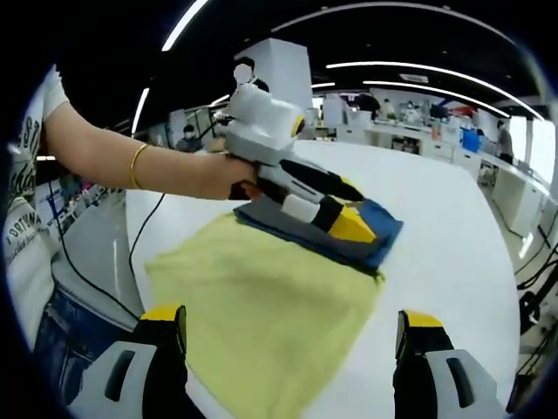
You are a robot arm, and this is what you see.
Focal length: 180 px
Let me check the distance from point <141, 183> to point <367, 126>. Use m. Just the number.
2.591
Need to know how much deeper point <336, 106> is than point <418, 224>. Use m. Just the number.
1.800
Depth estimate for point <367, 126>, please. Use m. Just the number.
2.071
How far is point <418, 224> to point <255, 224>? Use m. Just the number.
0.322
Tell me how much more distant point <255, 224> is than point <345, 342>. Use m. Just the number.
0.206
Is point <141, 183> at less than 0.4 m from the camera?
yes
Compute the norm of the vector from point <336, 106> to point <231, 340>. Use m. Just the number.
2.684
